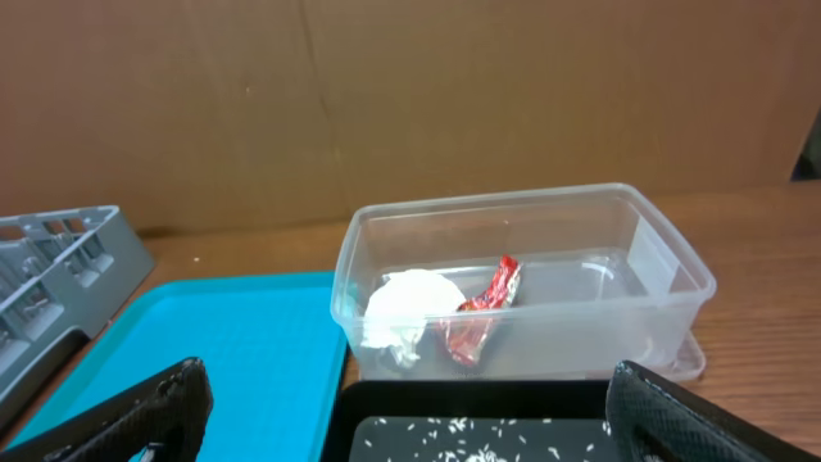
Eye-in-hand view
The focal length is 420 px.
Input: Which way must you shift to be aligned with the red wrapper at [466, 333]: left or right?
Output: Right
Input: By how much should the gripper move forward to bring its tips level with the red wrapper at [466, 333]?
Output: 20.3 centimetres
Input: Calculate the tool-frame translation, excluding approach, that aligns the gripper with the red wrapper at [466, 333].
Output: 4.7 centimetres right, then 14.7 centimetres down
